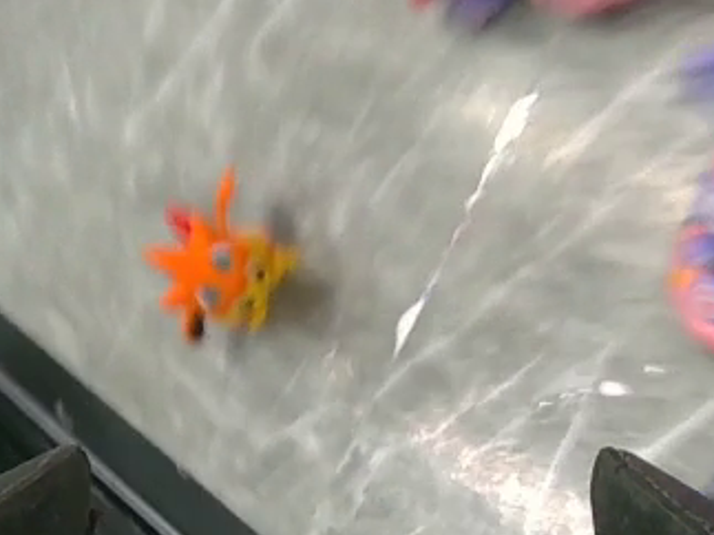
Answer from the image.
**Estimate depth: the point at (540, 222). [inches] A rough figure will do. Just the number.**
13

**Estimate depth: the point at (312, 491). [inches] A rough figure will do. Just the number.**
14

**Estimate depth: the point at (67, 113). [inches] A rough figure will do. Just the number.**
19

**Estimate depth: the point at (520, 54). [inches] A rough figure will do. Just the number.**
14

